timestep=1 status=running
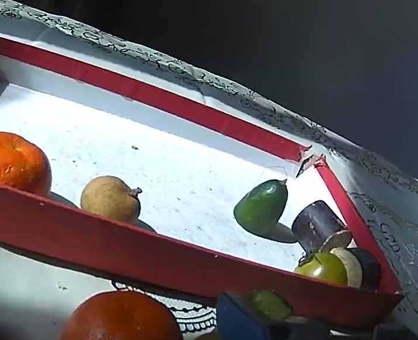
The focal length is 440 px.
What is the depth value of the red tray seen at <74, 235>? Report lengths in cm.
18.3
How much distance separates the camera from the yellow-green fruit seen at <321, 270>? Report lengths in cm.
24.8
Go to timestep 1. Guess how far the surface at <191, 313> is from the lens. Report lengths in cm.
21.1
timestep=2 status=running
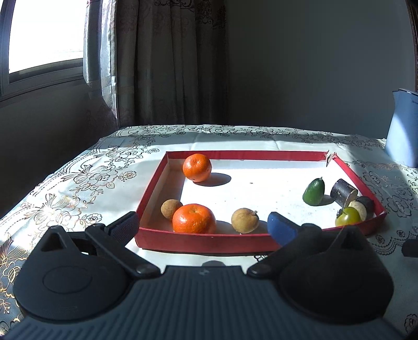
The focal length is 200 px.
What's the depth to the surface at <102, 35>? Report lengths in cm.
52.9
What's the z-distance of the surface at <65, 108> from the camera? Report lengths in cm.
60.3
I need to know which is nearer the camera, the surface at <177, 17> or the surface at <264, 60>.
surface at <177, 17>
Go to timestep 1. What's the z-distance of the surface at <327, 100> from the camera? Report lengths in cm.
137.3
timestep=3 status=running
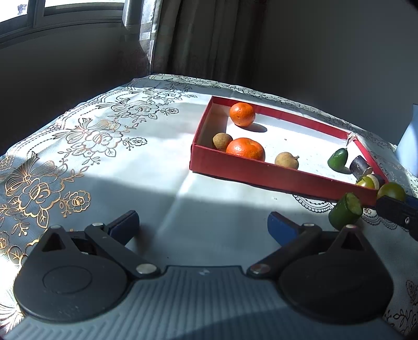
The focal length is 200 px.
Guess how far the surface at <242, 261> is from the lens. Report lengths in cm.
13.9
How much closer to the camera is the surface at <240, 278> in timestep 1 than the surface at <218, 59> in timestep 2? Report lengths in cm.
94.1
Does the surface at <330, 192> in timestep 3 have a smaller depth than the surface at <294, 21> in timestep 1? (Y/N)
Y.
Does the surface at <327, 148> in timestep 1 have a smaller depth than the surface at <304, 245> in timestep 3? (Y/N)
N.
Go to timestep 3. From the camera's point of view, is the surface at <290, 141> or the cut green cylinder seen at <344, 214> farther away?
surface at <290, 141>
